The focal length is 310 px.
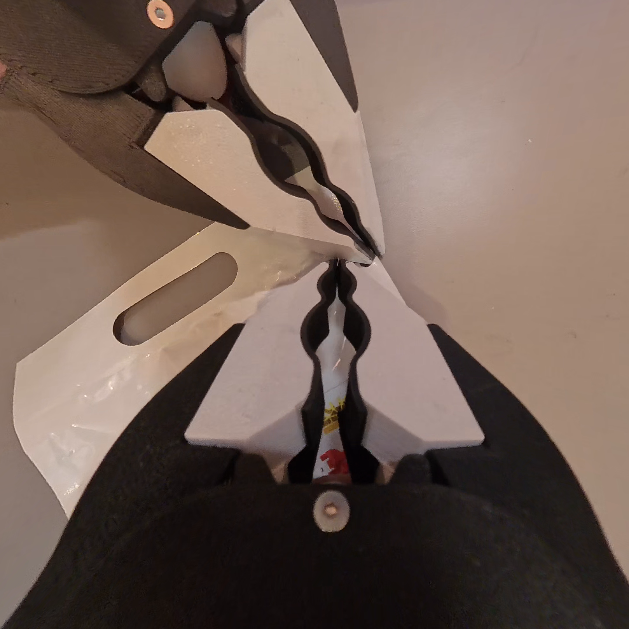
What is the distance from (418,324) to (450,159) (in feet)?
0.35

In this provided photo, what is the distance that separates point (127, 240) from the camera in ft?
0.60

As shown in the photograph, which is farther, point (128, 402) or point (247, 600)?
point (128, 402)

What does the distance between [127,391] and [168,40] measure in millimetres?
159

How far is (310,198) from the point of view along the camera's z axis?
0.12 m

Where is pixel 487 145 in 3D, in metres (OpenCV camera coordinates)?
(0.088, -0.086, 0.146)

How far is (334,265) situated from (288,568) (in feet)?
0.32

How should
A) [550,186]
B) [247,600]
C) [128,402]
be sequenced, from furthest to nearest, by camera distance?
[128,402]
[550,186]
[247,600]

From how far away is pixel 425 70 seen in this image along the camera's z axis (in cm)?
15.2

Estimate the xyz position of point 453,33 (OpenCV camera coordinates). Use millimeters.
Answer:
(73, -148, 150)

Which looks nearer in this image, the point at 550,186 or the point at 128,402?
the point at 550,186

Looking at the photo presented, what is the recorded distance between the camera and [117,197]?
0.603 feet

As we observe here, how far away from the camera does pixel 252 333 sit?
9.3 centimetres

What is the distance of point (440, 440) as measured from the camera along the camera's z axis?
0.210 ft

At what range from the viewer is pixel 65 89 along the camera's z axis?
0.08 m

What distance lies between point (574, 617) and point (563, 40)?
0.22 metres

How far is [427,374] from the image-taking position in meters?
0.08

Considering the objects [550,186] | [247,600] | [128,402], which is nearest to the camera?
[247,600]

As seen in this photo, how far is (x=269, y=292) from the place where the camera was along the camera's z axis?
163 millimetres

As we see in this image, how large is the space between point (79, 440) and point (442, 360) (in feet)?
0.65

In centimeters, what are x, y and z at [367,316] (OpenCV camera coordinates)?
(1.7, 0.0, 9.8)

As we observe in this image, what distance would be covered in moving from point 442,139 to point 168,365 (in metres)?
0.18
